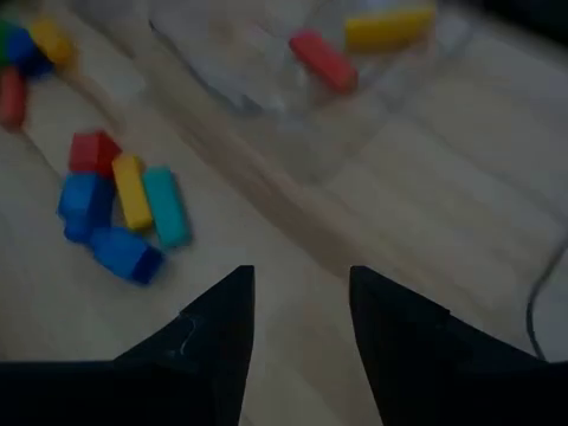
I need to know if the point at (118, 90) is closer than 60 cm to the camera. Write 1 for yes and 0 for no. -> 1
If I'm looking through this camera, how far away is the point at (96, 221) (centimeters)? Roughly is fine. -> 32
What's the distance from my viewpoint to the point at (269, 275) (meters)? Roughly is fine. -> 0.30
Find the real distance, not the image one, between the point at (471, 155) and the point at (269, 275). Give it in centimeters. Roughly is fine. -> 18
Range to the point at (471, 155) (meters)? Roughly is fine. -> 0.31
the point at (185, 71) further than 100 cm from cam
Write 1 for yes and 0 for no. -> 0
